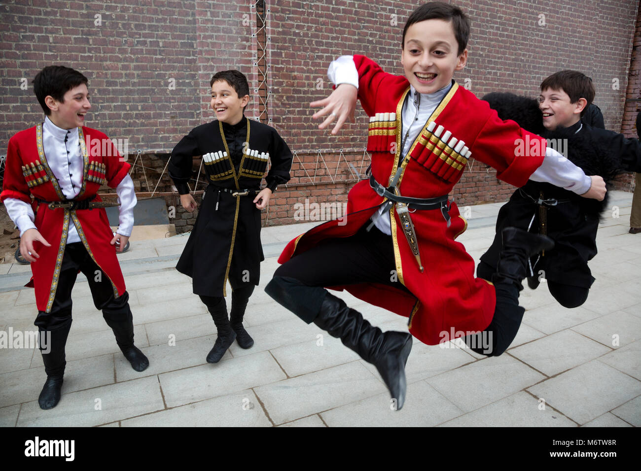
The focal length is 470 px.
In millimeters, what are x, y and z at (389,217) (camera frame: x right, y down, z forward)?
(316, -84, 2125)

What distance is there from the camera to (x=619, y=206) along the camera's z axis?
9602 mm

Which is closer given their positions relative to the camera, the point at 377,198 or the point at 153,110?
the point at 377,198

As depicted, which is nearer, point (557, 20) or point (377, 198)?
point (377, 198)

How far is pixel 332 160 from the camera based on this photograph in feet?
24.5

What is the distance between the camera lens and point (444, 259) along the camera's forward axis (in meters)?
2.17

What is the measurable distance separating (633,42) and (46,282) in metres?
13.0

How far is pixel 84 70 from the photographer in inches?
227

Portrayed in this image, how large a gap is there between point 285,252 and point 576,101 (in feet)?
6.94

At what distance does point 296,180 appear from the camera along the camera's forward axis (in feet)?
23.7

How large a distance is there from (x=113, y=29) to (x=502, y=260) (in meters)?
5.49

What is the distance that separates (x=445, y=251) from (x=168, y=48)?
537cm

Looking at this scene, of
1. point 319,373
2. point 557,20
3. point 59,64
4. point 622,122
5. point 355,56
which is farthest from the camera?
point 622,122

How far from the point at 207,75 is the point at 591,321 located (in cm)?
545

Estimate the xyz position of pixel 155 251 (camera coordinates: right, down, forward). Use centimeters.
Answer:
(-212, 20, 600)

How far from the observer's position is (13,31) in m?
5.35

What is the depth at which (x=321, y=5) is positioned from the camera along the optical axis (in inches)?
269

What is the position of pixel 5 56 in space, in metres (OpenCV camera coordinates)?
(-3.62, -2.06, 5.36)

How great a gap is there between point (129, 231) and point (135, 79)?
3.62m

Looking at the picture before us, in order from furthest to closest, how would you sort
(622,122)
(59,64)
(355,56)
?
(622,122)
(59,64)
(355,56)

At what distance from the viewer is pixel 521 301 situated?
15.1 feet

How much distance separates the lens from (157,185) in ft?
21.6
